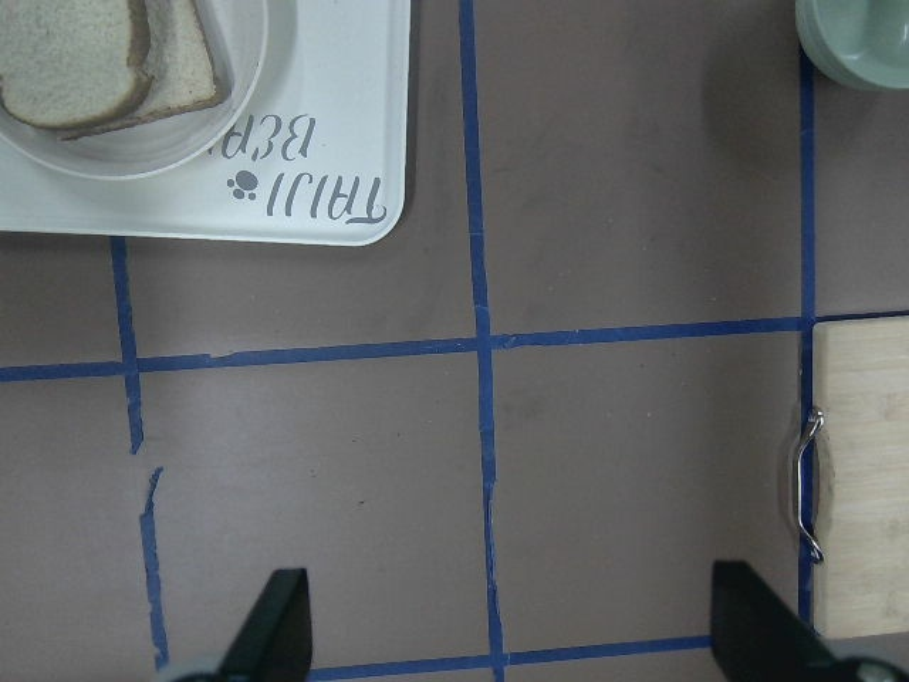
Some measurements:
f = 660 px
Input: whats the distance gripper tips -> the bread at (74, 56)
a: 43 centimeters b: 23 centimeters
Output: a: 43 centimeters
Input: whats the distance gripper tips -> the wooden cutting board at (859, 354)
a: 41 centimeters b: 58 centimeters
Output: a: 41 centimeters
Input: whats the distance gripper tips -> the plate at (147, 149)
a: 40 centimeters b: 24 centimeters
Output: a: 40 centimeters
